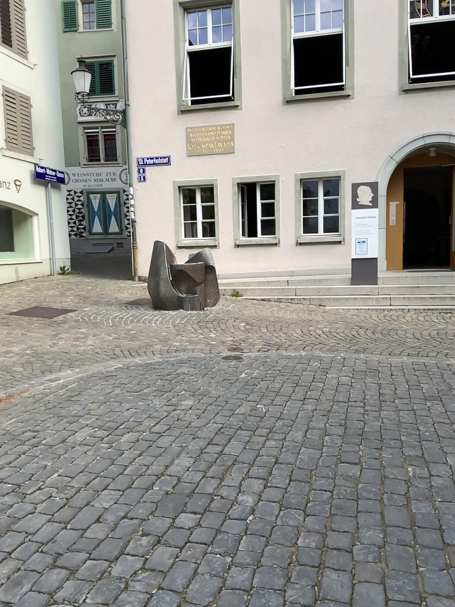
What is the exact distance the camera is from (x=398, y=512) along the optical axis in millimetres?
2475

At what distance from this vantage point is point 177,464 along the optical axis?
3029mm

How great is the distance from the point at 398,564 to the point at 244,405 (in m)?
2.13

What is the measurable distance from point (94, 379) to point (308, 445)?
2.44 meters

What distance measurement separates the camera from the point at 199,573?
205cm

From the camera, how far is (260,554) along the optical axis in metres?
2.16

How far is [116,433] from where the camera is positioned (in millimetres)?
3514

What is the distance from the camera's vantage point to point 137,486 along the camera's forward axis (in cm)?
278

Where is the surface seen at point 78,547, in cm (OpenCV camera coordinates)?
(-67, 109, 224)

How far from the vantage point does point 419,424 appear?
3.60 m

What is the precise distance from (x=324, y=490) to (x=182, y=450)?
978 millimetres

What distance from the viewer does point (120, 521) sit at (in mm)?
2432

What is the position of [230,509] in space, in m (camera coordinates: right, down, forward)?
(0.01, 1.04, 2.51)

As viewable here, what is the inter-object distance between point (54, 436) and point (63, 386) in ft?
4.02

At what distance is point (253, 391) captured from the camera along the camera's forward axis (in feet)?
14.9

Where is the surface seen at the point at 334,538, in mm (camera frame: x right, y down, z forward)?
(476, 1064, 2268)
